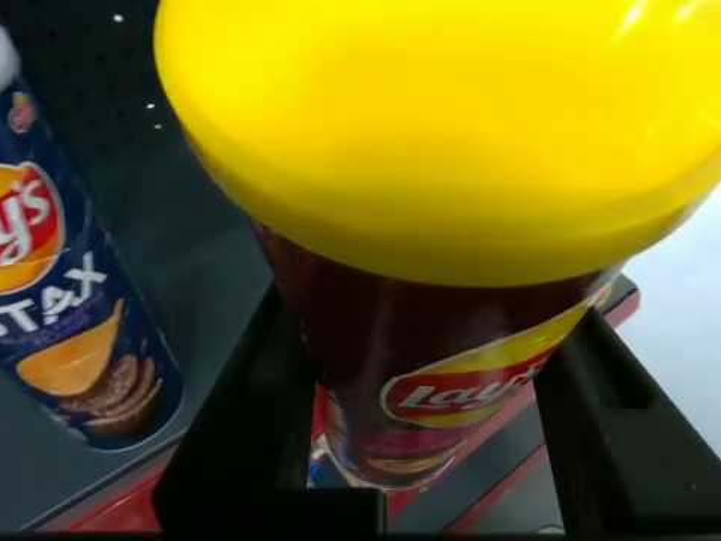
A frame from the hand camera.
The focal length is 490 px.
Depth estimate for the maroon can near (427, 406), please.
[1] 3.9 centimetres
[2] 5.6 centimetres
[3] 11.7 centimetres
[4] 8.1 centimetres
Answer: 4
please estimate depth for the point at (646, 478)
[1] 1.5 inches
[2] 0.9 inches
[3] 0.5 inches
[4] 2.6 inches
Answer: 4
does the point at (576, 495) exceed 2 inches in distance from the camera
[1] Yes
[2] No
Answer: 1
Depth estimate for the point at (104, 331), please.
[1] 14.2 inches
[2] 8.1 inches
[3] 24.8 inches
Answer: 2
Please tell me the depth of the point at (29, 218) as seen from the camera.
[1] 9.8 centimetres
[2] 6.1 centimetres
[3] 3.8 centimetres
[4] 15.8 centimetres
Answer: 4
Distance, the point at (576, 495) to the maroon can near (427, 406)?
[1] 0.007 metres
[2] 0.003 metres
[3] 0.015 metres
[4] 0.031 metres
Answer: 4
